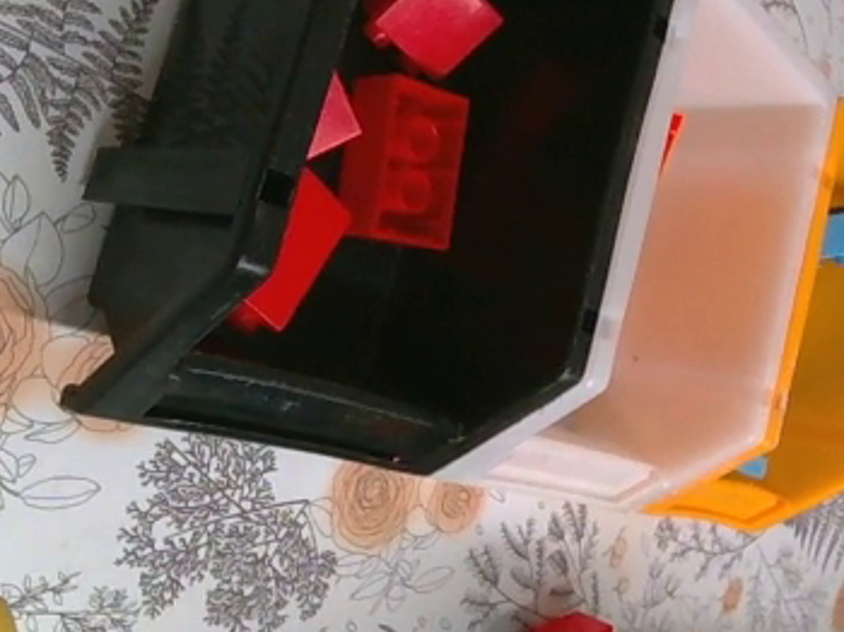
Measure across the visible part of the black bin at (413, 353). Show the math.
True size ≈ 12.9 cm
Edges: (174, 34), (634, 144)
Apparent size = √((634 − 174)² + (144 − 34)²) = 473 px
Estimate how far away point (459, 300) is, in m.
0.291
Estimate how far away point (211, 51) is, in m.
0.228
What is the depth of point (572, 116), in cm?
28.0
